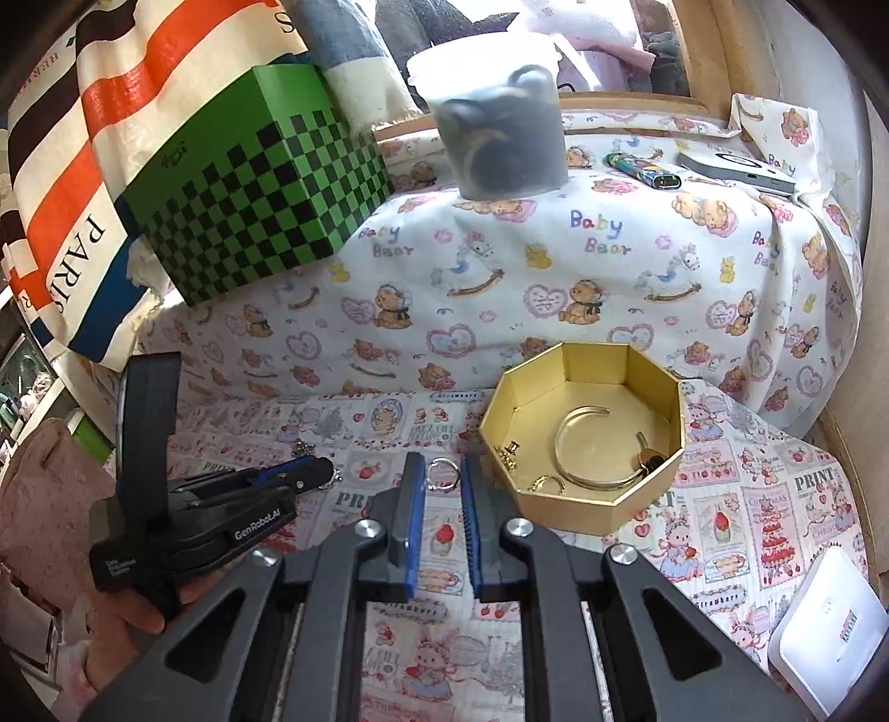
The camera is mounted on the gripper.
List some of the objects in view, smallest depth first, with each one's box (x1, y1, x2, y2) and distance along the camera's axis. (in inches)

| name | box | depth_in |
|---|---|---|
| green checkered box | [123, 64, 392, 305] | 6.0 |
| colorful lighter | [605, 153, 681, 189] | 6.0 |
| gold earring | [496, 440, 520, 473] | 8.2 |
| gold octagonal box | [480, 342, 685, 535] | 8.8 |

